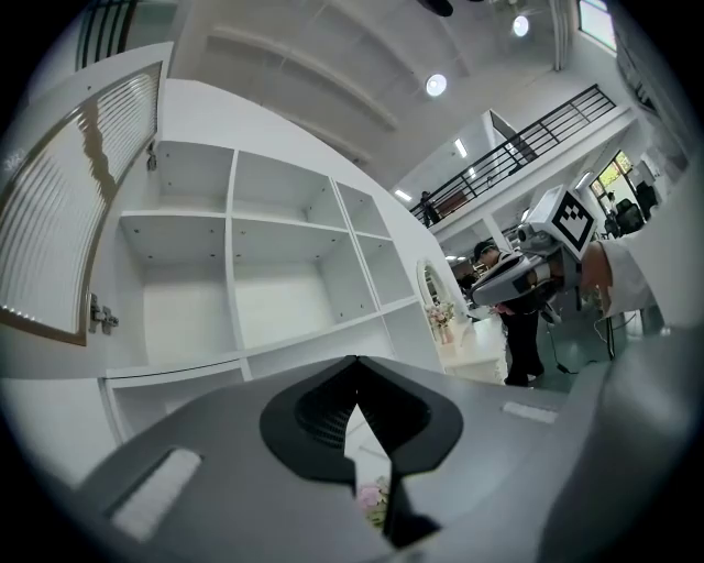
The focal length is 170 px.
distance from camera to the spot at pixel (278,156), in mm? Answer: Approximately 875 mm.
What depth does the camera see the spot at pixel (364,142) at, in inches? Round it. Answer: Approximately 154 in.
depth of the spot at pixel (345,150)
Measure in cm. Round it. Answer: Approximately 402 cm.
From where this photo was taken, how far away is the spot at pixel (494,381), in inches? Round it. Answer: Approximately 29 in.
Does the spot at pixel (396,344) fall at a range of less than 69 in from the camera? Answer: Yes.
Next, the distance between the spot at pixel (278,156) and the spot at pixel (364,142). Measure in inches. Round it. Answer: Approximately 173 in.
